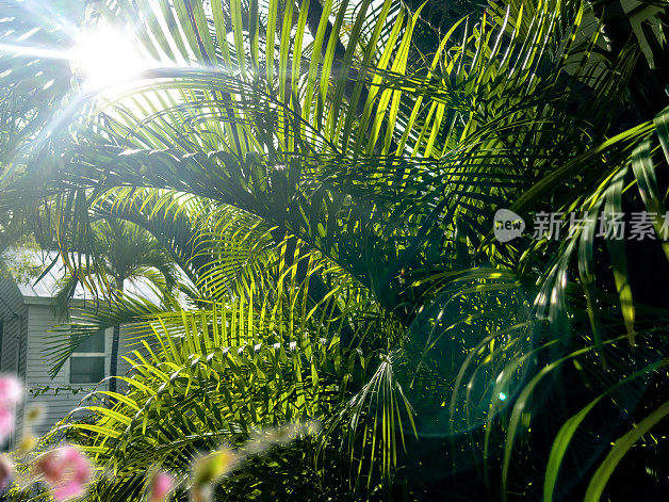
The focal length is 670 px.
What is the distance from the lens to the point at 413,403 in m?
1.74

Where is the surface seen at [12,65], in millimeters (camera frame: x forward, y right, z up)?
(2230, -1108, 637)

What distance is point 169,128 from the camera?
205 centimetres

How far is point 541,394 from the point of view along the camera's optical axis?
1.45 metres

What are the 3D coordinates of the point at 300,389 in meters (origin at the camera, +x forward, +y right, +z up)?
(1.96, -0.10, -0.40)

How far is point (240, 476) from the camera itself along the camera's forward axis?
5.68 ft

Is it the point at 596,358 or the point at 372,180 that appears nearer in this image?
the point at 596,358

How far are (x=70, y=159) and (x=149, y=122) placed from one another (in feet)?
0.83

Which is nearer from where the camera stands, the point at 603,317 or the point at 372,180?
the point at 603,317

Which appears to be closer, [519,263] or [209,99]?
[519,263]

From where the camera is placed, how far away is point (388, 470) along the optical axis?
1.46m

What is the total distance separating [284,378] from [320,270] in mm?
596

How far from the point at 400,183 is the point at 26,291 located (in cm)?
1127

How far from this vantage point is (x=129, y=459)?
5.73 feet

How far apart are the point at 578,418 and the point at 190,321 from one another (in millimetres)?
1641

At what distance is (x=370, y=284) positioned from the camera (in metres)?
1.78

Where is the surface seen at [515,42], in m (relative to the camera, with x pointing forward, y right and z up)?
(1.78, 0.48, 0.55)

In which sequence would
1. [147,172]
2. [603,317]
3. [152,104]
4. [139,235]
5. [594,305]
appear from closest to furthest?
[594,305] → [603,317] → [147,172] → [152,104] → [139,235]

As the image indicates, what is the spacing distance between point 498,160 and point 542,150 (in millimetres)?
113

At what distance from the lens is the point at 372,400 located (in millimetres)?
1546

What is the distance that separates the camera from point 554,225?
1.46 m

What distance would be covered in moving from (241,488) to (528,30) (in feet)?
4.68

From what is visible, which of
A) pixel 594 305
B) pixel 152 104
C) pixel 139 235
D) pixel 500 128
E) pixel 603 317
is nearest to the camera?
pixel 594 305
